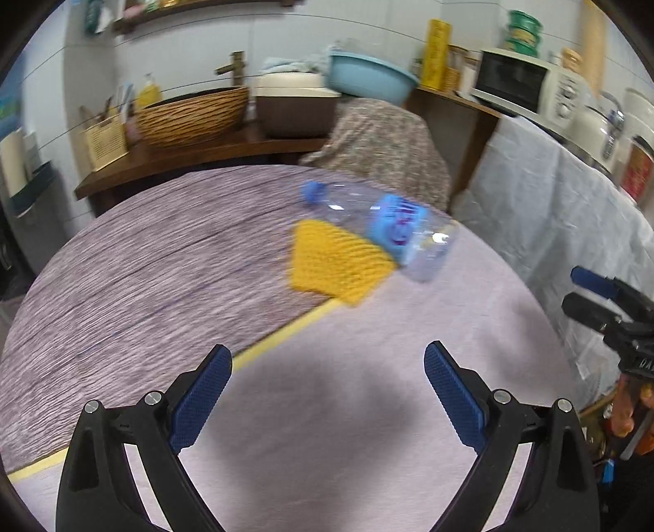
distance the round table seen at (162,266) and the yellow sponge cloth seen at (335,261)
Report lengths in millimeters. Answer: 197 mm
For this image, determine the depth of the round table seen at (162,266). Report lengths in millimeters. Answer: 247 mm
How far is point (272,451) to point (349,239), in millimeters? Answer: 208 mm
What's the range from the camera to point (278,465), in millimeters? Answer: 130 mm
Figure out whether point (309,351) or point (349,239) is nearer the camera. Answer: point (309,351)
